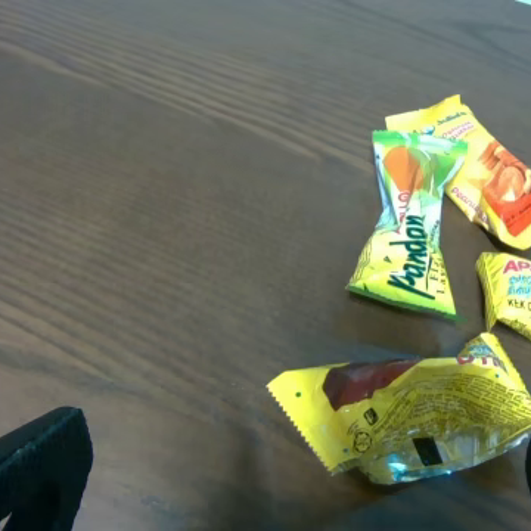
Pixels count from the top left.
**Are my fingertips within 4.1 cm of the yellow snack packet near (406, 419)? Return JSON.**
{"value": false}

